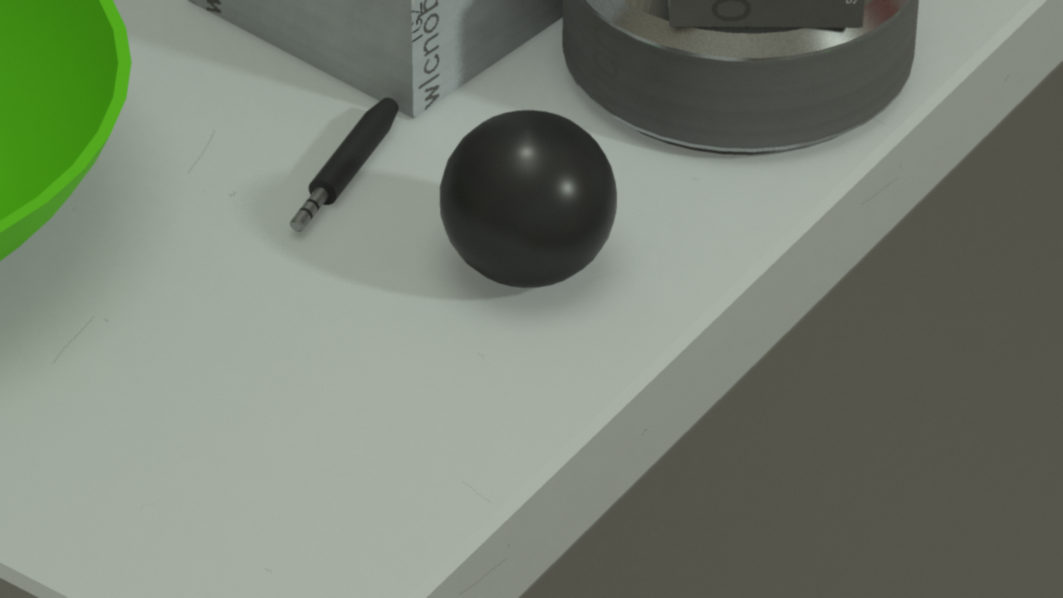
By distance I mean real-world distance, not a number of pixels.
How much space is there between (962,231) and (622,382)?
149.5 centimetres

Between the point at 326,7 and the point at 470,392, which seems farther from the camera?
the point at 326,7

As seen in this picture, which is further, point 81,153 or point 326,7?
point 326,7

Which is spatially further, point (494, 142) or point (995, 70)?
point (995, 70)

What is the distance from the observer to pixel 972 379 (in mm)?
2241

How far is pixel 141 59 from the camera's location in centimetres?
96.2

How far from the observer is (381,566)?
2.704ft

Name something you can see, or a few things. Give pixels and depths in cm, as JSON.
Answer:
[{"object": "ball", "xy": [528, 198], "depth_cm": 86.8}]

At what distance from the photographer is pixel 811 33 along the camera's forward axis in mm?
914

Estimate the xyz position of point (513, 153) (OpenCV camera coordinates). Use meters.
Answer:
(-0.004, -0.032, 0.871)

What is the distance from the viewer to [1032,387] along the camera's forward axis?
2.236 meters

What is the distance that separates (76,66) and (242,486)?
0.125m

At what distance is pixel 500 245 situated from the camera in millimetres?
872

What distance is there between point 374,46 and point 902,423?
1.302 metres

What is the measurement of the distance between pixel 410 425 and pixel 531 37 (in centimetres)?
14.5

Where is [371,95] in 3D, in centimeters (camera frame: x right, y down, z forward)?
(-3.8, -4.9, 94.9)

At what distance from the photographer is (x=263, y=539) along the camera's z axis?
2.724 ft

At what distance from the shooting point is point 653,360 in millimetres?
876
